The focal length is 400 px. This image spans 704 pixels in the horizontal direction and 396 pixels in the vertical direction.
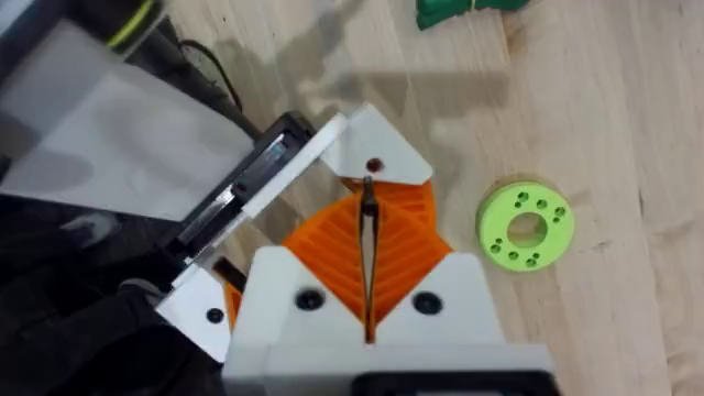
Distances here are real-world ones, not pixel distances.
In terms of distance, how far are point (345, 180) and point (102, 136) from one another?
114 millimetres

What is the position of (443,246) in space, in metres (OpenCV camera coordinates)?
(0.035, 0.022, 0.162)

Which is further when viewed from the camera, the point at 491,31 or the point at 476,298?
the point at 491,31

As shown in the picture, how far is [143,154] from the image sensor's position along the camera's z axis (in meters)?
0.15

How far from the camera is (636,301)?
1.329 ft

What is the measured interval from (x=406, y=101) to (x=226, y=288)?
0.759 ft

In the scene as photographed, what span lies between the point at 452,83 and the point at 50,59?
31.5 cm

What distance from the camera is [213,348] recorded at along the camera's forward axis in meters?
0.23

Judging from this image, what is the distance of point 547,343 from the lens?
1.386 feet

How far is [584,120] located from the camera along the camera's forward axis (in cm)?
36.4

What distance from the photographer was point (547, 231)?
370 millimetres

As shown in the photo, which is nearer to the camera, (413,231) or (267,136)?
(413,231)

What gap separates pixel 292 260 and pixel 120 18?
90 millimetres

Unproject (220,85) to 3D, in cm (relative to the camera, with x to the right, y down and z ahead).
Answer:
(-12.6, -9.9, 37.1)

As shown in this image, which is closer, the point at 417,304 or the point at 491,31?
the point at 417,304

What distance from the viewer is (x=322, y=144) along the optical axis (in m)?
0.19

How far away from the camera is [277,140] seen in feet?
0.63
